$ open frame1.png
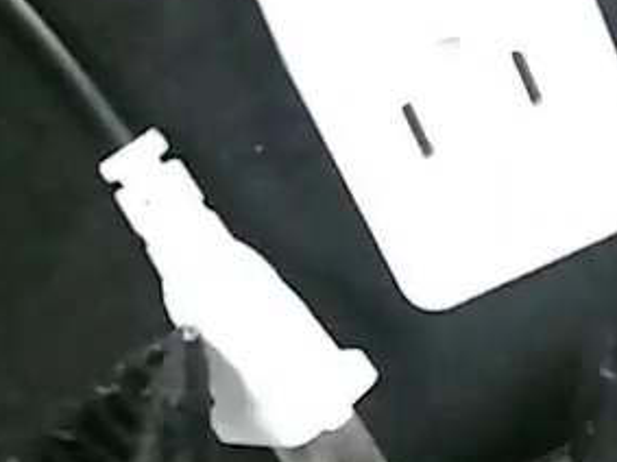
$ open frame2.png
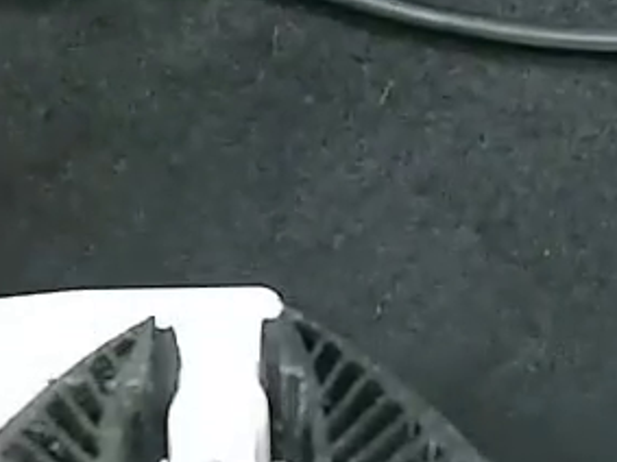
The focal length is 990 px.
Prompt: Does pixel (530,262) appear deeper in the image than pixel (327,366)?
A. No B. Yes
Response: B

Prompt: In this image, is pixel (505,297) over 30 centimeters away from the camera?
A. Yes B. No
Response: B

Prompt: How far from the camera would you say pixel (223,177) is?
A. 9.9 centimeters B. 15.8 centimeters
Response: B

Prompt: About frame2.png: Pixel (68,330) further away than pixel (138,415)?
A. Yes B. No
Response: A

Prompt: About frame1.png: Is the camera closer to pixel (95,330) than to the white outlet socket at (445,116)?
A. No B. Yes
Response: A

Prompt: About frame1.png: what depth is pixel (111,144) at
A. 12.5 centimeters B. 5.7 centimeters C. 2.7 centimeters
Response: A

